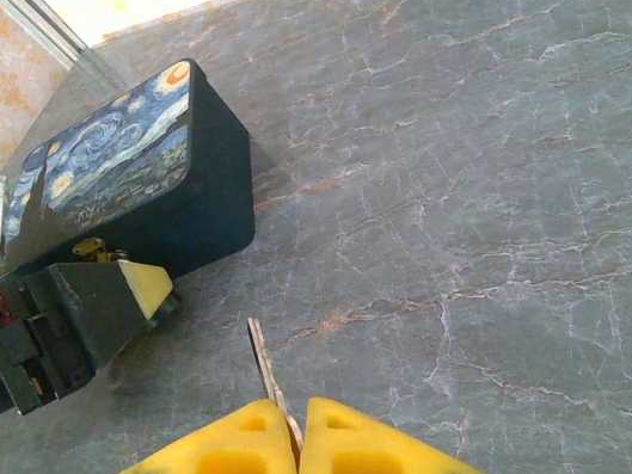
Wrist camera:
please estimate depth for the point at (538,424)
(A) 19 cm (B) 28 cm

A

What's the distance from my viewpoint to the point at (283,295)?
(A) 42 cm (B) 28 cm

B

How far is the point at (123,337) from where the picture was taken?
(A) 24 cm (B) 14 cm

A

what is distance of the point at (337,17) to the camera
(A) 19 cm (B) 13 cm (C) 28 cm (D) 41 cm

D

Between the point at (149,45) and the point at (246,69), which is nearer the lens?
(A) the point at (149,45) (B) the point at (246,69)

B

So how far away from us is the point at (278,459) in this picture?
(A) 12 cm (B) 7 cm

B

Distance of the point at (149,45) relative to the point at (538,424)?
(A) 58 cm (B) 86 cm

A

